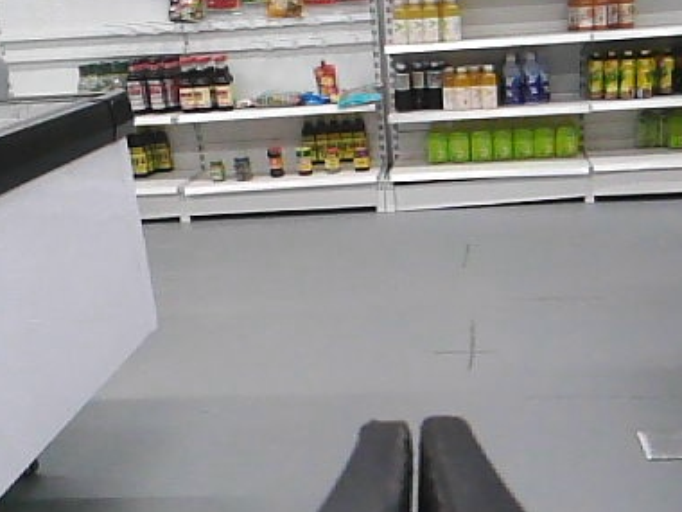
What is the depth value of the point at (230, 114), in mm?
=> 4015 millimetres
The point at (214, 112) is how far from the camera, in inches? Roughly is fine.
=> 160 inches
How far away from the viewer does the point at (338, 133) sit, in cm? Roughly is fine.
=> 411 centimetres
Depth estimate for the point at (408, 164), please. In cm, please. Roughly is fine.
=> 414 centimetres
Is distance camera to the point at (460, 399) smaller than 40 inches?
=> No
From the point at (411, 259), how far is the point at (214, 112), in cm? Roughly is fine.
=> 131 centimetres
